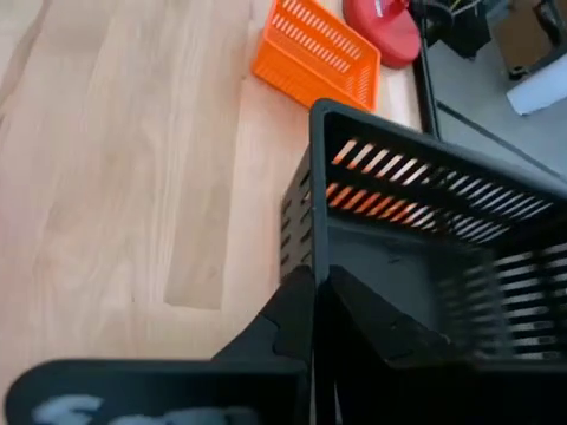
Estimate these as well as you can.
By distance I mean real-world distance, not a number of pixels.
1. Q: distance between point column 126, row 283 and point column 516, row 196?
roughly 25.5 cm
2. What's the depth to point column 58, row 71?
roughly 31.0 cm
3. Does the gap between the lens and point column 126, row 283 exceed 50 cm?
no
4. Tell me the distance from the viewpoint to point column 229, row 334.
roughly 31.1 cm
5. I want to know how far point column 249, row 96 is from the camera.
roughly 41.5 cm
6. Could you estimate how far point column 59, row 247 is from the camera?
roughly 26.7 cm
